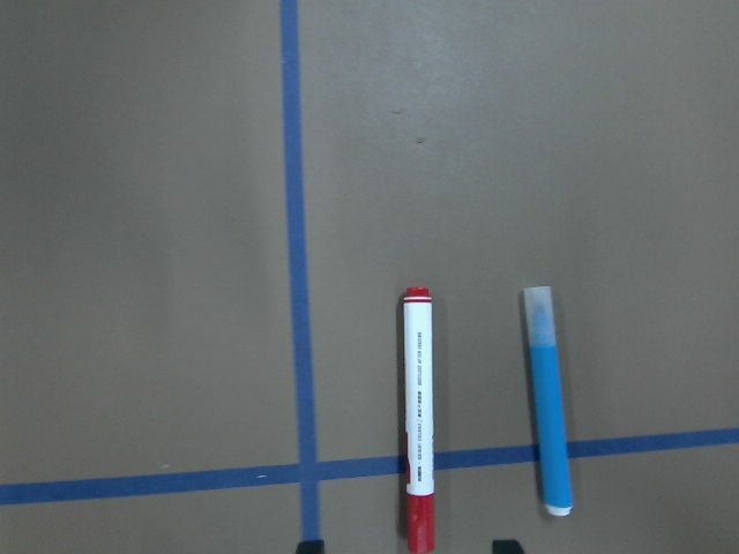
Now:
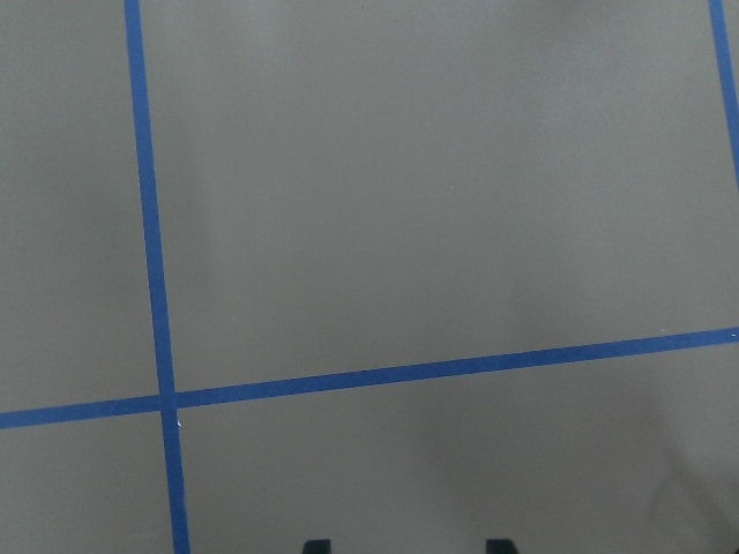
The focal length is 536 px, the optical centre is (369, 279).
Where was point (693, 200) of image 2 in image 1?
[229, 301]
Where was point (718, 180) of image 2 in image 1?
[267, 280]
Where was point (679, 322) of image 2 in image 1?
[188, 457]
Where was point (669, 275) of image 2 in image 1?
[182, 395]
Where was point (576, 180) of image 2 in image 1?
[72, 262]
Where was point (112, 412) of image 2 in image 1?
out of view
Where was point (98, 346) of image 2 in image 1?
out of view
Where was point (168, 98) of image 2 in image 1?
out of view
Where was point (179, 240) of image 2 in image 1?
out of view
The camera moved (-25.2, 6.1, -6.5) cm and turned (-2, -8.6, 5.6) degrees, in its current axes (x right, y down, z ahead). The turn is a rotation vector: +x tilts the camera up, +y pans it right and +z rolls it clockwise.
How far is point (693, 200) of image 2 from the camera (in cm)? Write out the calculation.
In image 1: (229, 301)
Lens distortion: small
With the camera's turn undone = (229, 301) rotated by (2, 8.6, -5.6) degrees = (314, 291)
Parallax in x = 314 - 693 = -379 px
Pixels from centre = 314 - 369 = -55 px
Depth = (focal length * move right - pixels from centre * move ahead) / parallax = (536 * (-25.2) - (-55) * (-6.5)) / (-379) = (-13507.2 - 357.5) / (-379) = -13864.7 / (-379) = 36.6 cm
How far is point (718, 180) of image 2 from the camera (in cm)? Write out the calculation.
In image 1: (267, 280)
Lens distortion: small
With the camera's turn undone = (267, 280) rotated by (2, 8.6, -5.6) degrees = (348, 267)
Parallax in x = 348 - 718 = -370 px
Pixels from centre = 348 - 369 = -21 px
Depth = (focal length * move right - pixels from centre * move ahead) / parallax = (536 * (-25.2) - (-21) * (-6.5)) / (-370) = (-13507.2 - 136.5) / (-370) = -13643.7 / (-370) = 36.9 cm
